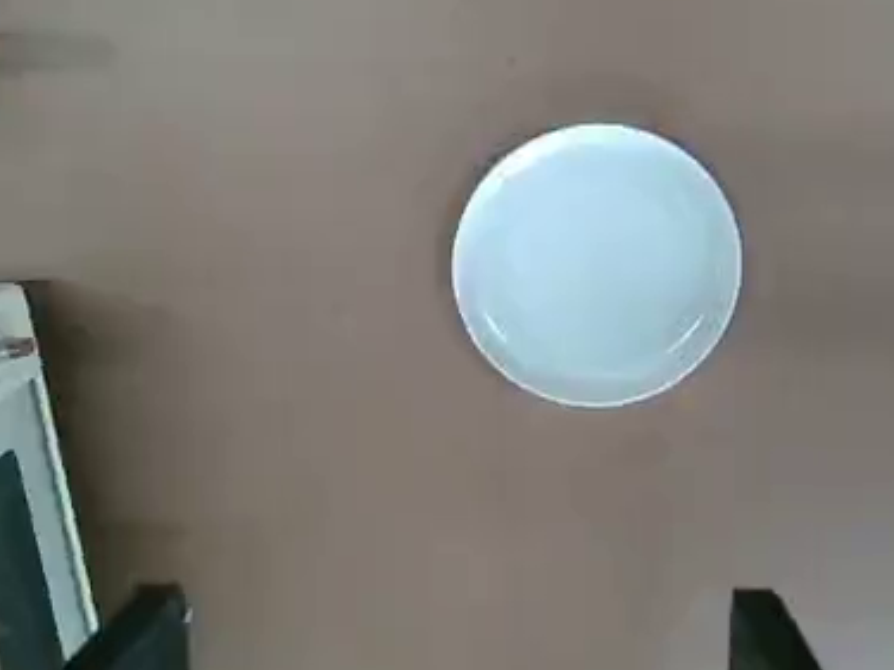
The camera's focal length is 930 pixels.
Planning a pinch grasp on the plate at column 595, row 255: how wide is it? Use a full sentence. For the plate at column 595, row 255, the width is 7.3 inches.
